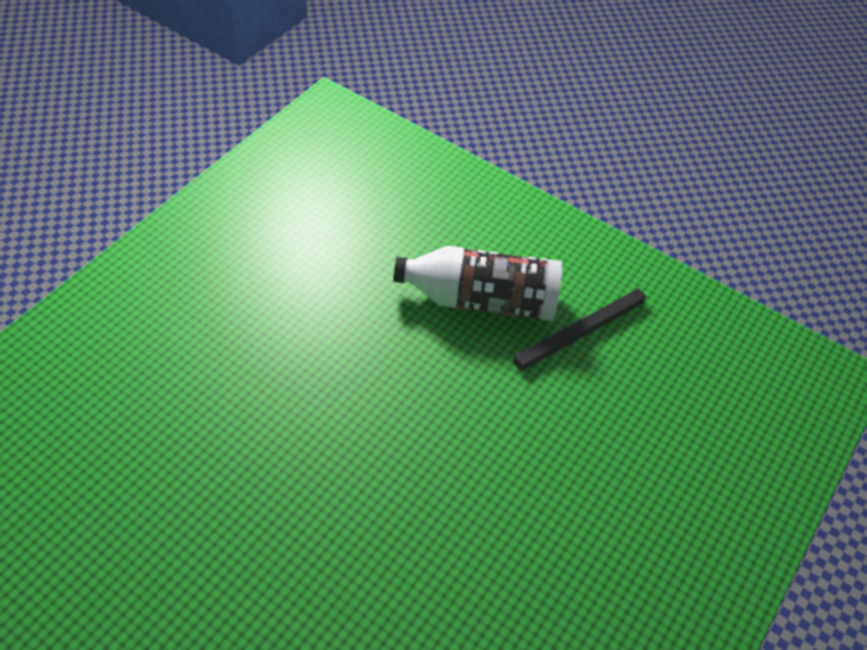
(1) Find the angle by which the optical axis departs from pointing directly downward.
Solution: roughly 37°
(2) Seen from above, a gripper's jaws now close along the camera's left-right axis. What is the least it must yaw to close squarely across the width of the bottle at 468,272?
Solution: roughly 87°
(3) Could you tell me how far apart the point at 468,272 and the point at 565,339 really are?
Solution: roughly 5 inches
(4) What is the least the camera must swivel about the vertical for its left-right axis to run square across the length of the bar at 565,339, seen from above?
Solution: roughly 52°
